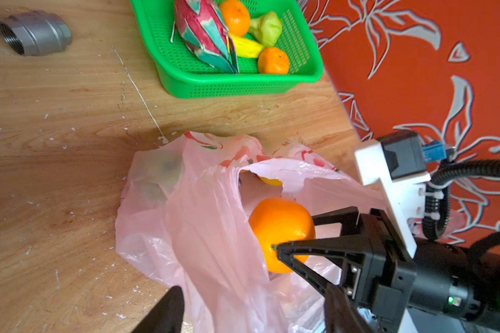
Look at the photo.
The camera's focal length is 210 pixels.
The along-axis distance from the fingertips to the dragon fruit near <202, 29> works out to 38.1cm.
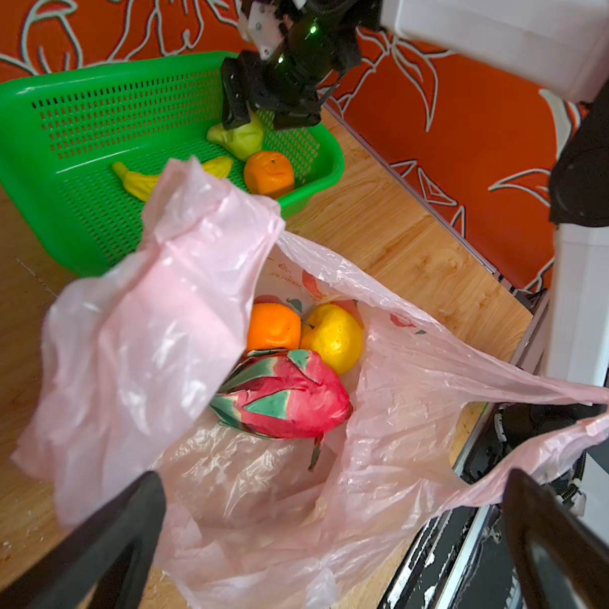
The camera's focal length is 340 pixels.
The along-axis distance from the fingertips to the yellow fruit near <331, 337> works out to 26.7cm.
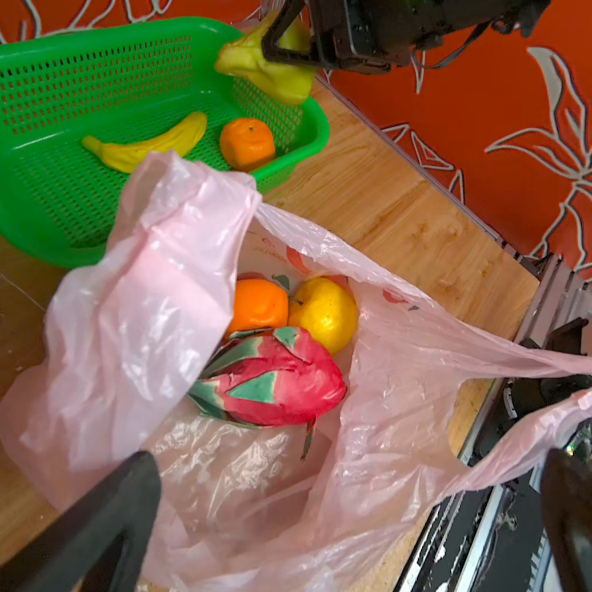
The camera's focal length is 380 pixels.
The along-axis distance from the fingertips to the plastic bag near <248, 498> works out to 15.6cm.
